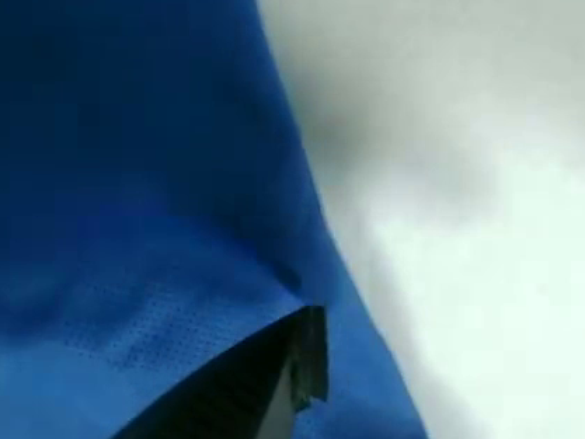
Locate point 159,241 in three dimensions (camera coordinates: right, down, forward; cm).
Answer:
(-2.9, 0.5, 14.1)

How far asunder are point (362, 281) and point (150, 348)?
1.99 inches

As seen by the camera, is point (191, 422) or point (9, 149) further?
point (9, 149)

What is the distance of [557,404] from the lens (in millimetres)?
160

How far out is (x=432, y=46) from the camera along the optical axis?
0.130 m

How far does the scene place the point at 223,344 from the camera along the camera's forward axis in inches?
5.83

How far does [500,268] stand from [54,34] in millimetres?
107

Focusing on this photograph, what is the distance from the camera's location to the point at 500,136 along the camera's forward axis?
0.447 ft

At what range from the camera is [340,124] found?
0.440 ft

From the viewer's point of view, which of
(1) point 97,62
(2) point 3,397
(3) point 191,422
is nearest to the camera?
(3) point 191,422

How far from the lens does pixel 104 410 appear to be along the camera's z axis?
154mm

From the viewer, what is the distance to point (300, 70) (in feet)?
0.427

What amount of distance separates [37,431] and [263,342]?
0.234 ft

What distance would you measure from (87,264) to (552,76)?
0.354 ft

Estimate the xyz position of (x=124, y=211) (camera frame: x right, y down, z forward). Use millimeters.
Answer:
(-35, -2, 139)

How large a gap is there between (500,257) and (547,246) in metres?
0.012

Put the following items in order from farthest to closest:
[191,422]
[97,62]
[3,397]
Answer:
[3,397] → [97,62] → [191,422]

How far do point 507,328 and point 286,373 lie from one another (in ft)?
0.220

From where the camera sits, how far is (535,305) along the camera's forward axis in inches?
5.92

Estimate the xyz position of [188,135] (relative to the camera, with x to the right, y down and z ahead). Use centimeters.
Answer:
(-2.1, -1.7, 13.3)

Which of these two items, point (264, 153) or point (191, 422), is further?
point (264, 153)

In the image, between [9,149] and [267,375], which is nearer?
[267,375]

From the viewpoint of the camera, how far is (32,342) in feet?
0.478
